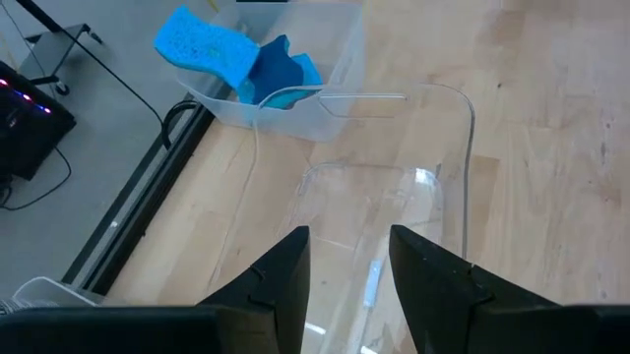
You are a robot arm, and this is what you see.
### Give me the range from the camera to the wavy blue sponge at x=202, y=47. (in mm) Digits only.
356

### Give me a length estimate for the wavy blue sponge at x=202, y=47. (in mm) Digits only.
107

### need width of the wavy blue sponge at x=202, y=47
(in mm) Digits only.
56

